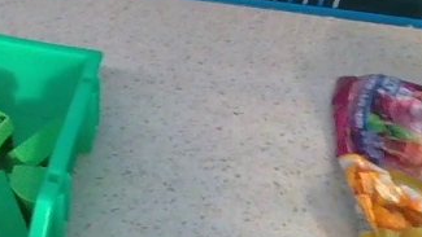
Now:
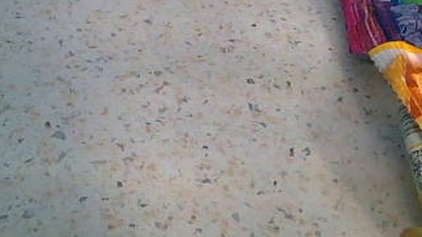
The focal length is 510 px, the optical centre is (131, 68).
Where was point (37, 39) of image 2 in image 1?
[157, 135]
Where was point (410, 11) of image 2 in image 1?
[371, 135]
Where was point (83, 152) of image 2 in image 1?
[184, 199]
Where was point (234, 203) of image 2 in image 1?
[261, 232]
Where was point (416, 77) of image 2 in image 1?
[361, 174]
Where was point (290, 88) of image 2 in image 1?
[299, 174]
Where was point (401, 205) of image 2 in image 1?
out of view
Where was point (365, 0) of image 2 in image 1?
[348, 125]
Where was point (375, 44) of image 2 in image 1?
[350, 153]
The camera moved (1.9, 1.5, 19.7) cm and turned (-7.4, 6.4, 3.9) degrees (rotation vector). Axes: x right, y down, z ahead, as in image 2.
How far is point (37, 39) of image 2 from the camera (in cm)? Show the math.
In image 1: (157, 135)
Lens distortion: small
With the camera's turn undone = (157, 135) rotated by (7.4, -6.4, -3.9) degrees = (102, 69)
Disparity in x = 102 - 37 = 65 px
Pixels from centre = 102 - 131 = -29 px
Depth = (focal length * move right - pixels from centre * move ahead) / disparity = (510 * 1.9 - (-29) * 19.7) / 65 = (969 - (-571.3)) / 65 = 1540.3 / 65 = 23.7 cm
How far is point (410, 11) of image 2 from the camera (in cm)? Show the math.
In image 1: (371, 135)
Lens distortion: small
With the camera's turn undone = (371, 135) rotated by (7.4, -6.4, -3.9) degrees = (305, 54)
Disparity in x = 305 - 410 = -105 px
Pixels from centre = 305 - 131 = 174 px
Depth = (focal length * move right - pixels from centre * move ahead) / disparity = (510 * 1.9 - 174 * 19.7) / (-105) = (969 - 3427.8) / (-105) = -2458.8 / (-105) = 23.4 cm
